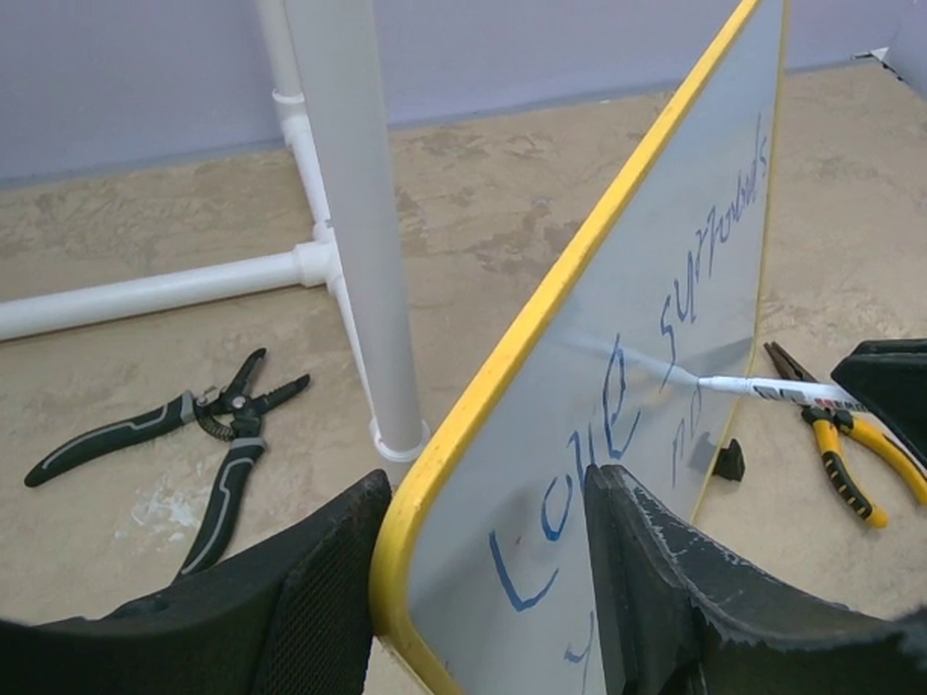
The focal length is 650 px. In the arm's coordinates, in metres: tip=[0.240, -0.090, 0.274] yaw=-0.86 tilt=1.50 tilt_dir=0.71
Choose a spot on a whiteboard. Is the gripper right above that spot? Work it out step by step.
Whiteboard: at (638, 311)
Spot straight below the gripper: (499, 476)
Error right in the picture ≈ 0.046 m
Error up in the picture ≈ 0.079 m
Picture right, in the arm's axes = (cos(yaw), sin(yaw)) = (cos(-0.86), sin(-0.86)) = (0.652, -0.758)
Picture up, in the arm's axes = (-sin(yaw), cos(yaw)) = (0.758, 0.652)
Move = error right * picture right + error up * picture up = 0.046 * (0.652, -0.758) + 0.079 * (0.758, 0.652) = (0.090, 0.017) m
New position = tip + move = (0.240, -0.090) + (0.090, 0.017) = (0.330, -0.073) m
Length of the move = sqrt(0.090^2 + 0.017^2) = 0.092 m
Lined up (within 0.02 m)? 0.092 >= 0.02, so no
